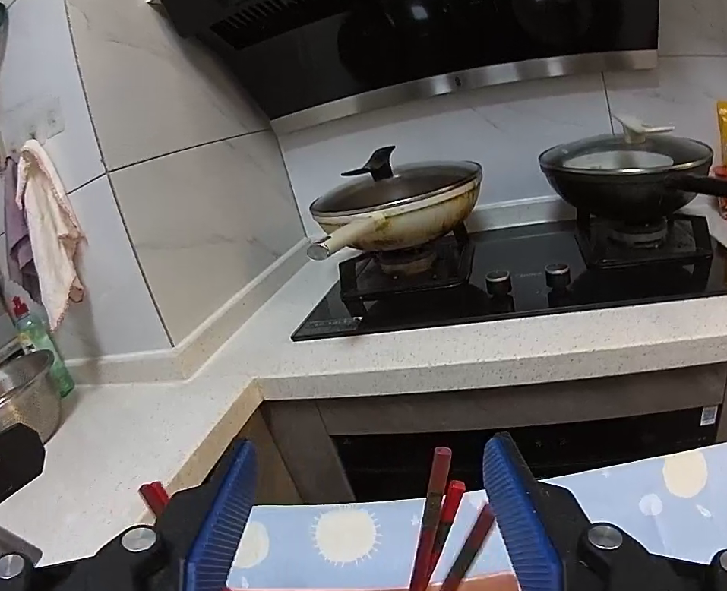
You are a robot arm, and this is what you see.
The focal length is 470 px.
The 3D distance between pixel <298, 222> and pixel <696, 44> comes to 43 in.
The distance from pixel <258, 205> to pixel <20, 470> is 37 in.
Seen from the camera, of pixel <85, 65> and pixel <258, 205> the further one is pixel <258, 205>.
